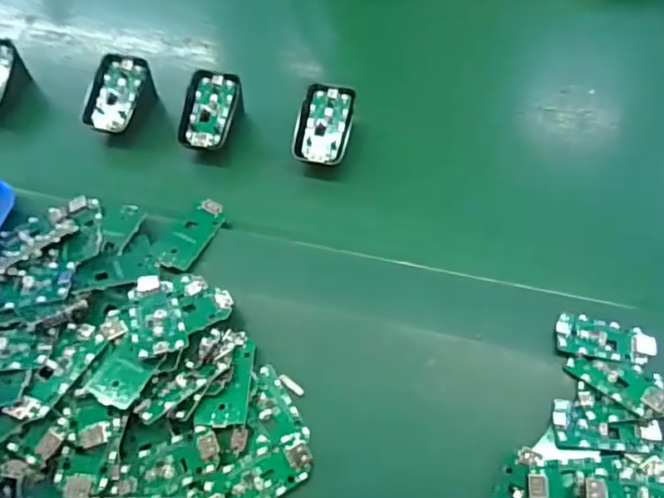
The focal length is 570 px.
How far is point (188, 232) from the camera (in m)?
0.430
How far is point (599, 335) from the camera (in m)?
0.387
